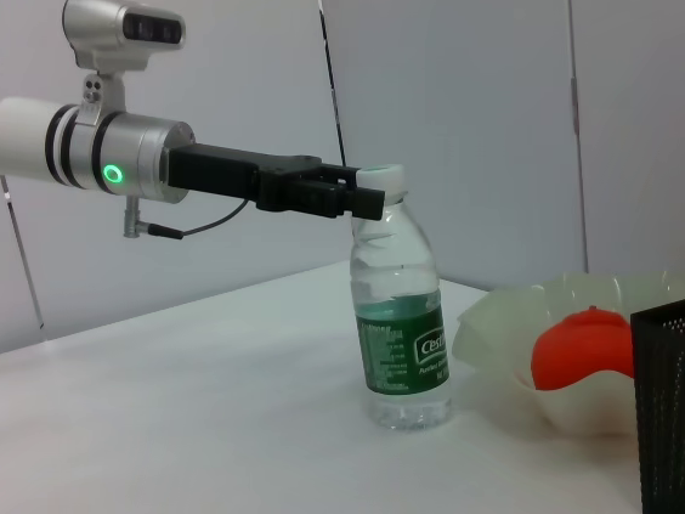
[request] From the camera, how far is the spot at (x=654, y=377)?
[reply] about 33.6 cm
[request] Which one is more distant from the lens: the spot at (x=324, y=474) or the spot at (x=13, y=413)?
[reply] the spot at (x=13, y=413)
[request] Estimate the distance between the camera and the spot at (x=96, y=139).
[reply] about 50.1 cm
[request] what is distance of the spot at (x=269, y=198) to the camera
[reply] about 47.6 cm
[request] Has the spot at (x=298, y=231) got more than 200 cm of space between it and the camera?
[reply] no
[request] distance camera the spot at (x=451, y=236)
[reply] about 82.6 cm
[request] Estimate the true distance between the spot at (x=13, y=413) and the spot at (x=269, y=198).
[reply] about 33.5 cm
